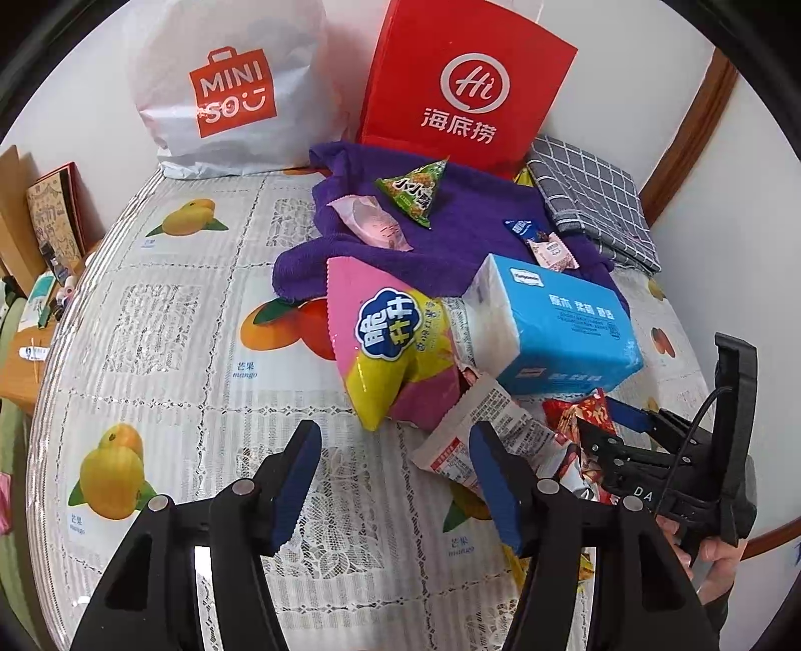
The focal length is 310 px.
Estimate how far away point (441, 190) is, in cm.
35.1
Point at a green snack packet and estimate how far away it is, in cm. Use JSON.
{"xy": [413, 191], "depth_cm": 27.3}
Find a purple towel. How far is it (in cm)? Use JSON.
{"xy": [474, 202], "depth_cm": 35.7}
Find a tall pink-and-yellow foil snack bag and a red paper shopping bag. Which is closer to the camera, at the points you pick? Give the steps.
Tall pink-and-yellow foil snack bag: pixel (390, 333), depth ≈ 15.5 cm
Red paper shopping bag: pixel (485, 107), depth ≈ 27.7 cm
Depths: 15.5 < 27.7
Answer: tall pink-and-yellow foil snack bag
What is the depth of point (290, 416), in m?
0.174
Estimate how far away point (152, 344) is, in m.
0.169
